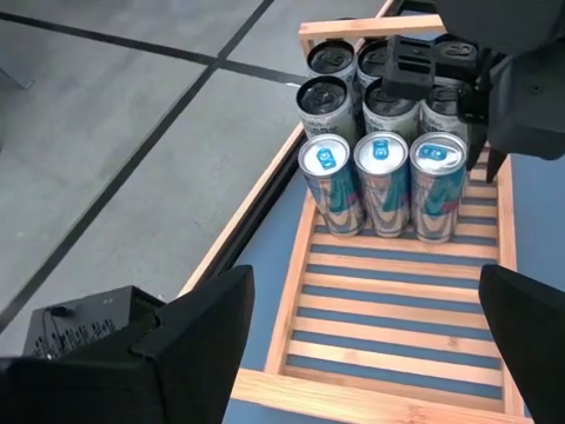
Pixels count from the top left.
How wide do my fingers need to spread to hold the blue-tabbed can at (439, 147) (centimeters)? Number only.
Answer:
4.9
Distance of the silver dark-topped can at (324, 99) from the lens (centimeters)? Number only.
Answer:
39.0
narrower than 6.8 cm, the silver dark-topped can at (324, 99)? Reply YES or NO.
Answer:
YES
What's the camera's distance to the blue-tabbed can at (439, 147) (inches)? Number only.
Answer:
13.9
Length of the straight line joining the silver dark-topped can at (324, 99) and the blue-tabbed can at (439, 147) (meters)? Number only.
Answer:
0.127
